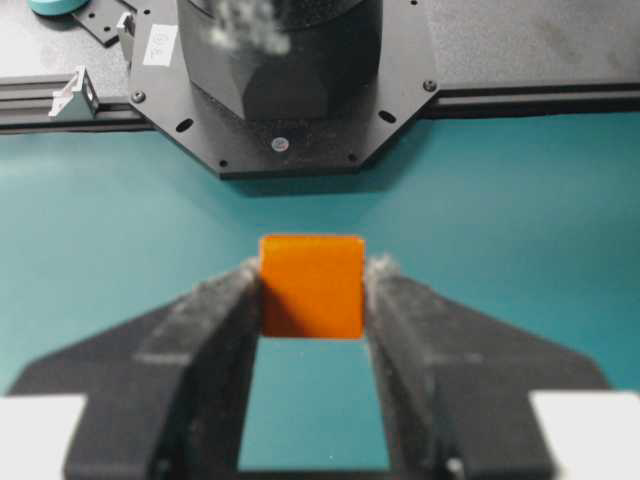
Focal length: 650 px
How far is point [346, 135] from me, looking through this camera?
~36.6 centimeters

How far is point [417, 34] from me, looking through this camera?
~39.3 centimeters

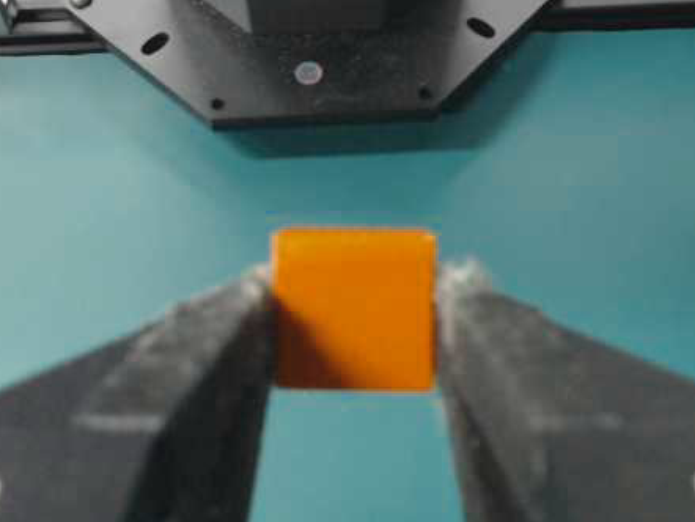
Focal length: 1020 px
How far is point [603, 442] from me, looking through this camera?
~8.0 centimeters

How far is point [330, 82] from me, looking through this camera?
~35.4 centimeters

